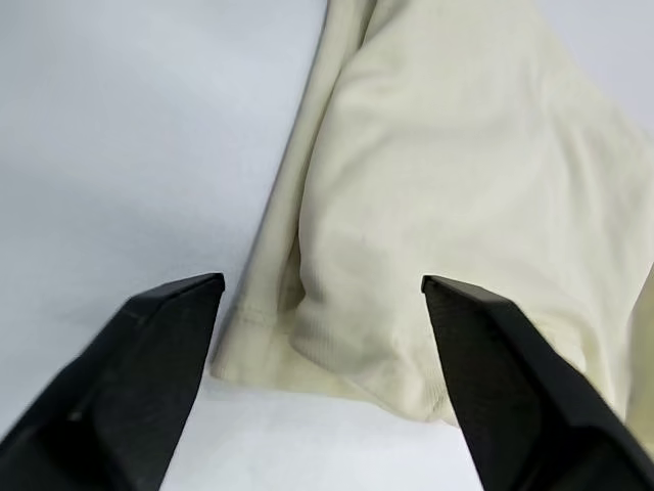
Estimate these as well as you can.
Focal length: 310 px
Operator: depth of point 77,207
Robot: 9.4 centimetres
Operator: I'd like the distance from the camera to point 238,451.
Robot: 11.3 centimetres
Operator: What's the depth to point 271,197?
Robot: 11.8 centimetres
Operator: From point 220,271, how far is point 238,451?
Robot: 6.6 centimetres
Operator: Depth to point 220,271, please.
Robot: 11.0 centimetres
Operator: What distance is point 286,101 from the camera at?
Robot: 12.5 centimetres
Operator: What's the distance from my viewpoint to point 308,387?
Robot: 12.0 centimetres
